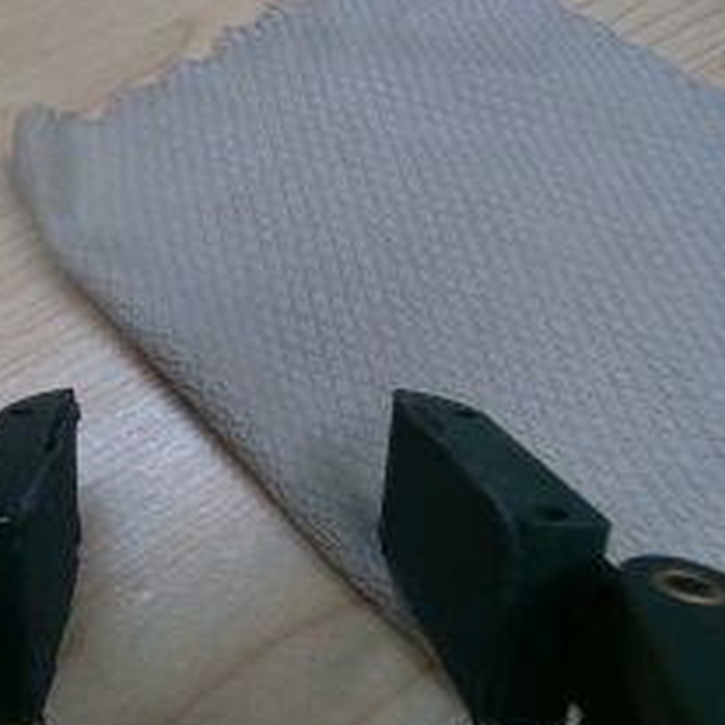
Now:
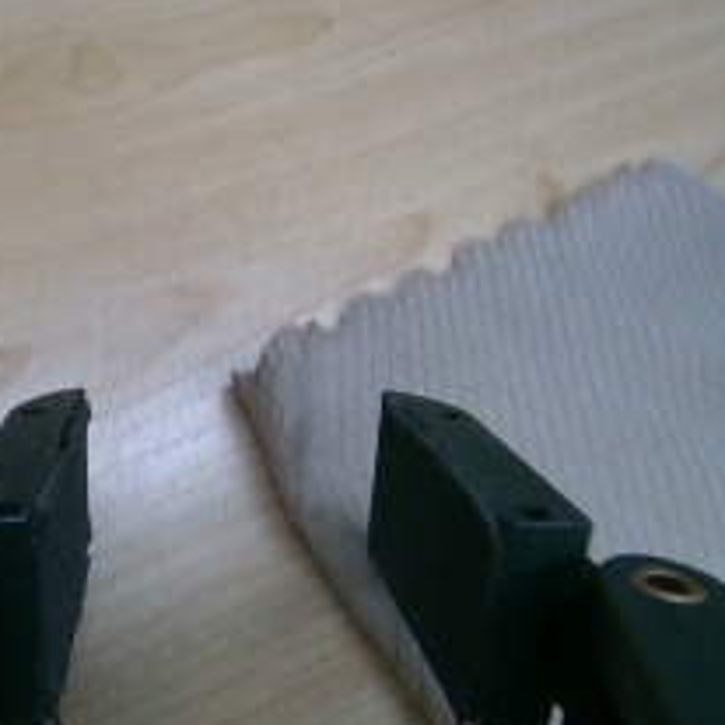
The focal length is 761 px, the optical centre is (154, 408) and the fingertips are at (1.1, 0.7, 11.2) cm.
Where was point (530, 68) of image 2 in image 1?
out of view
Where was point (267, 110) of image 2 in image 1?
out of view
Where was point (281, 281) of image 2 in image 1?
[55, 96]
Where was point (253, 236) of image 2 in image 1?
[27, 64]
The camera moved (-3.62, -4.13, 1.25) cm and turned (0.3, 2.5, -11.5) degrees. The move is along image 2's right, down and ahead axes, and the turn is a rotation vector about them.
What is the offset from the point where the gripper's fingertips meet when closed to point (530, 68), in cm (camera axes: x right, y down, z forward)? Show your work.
Same point in image 1: out of view, so can't triangulate
Depth: about 17.2 cm
Right of the camera: about 8.6 cm
Down from the camera: about -7.8 cm
From the fingertips = (right, down, depth) - fingertips = (8.6, -7.8, 17.2) - (1.1, 0.7, 11.2) = (7.5, -8.5, 6.0) cm
Between the fingers? no
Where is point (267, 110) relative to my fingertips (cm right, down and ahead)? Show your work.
Same point in image 1: out of view, so can't triangulate
Depth: about 15.4 cm
Right of the camera = (x - centre x) * depth / focal length = (267 - 154) * 15.4 / 761 = 2.3 cm
Down from the camera = (y - centre y) * depth / focal length = (110 - 408) * 15.4 / 761 = -6.0 cm
From the fingertips = (right, down, depth) - fingertips = (2.3, -6.0, 15.4) - (1.1, 0.7, 11.2) = (1.2, -6.7, 4.2) cm
Between the fingers? no
